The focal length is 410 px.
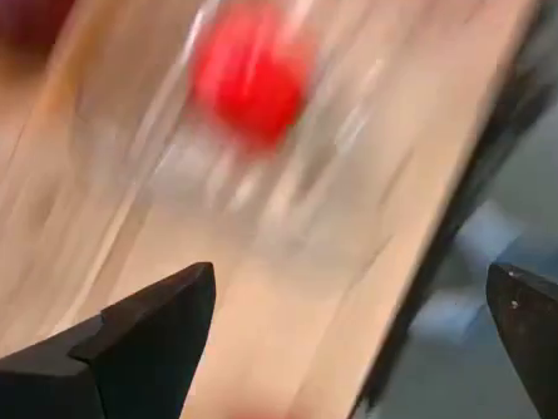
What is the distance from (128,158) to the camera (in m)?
0.307

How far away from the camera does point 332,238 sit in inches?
13.41

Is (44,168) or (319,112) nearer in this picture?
(44,168)

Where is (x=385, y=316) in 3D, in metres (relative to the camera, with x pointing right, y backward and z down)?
(0.095, -0.353, 0.096)

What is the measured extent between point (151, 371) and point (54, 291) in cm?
26.1

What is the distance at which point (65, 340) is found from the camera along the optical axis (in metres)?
0.068

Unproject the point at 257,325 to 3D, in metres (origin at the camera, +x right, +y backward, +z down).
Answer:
(-0.016, -0.329, 0.093)

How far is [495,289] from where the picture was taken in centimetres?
9.8

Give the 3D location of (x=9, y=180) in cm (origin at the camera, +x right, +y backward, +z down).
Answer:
(-18.1, -29.1, -2.0)

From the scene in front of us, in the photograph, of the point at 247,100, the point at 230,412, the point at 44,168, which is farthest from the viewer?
the point at 230,412

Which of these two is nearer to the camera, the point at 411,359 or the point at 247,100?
the point at 247,100

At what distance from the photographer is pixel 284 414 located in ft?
1.100

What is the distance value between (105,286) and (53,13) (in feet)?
0.587

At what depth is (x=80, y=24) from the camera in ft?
0.878

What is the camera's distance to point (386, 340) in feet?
1.162

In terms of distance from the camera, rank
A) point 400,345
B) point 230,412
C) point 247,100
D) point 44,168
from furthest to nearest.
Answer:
point 400,345
point 230,412
point 44,168
point 247,100

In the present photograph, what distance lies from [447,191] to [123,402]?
349mm

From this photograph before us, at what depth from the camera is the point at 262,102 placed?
0.248 metres

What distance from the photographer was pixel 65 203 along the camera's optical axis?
299mm

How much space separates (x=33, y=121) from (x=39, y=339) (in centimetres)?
15.1

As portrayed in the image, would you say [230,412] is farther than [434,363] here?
No

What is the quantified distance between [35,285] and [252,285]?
15.1 centimetres

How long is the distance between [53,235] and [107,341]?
10.41 inches
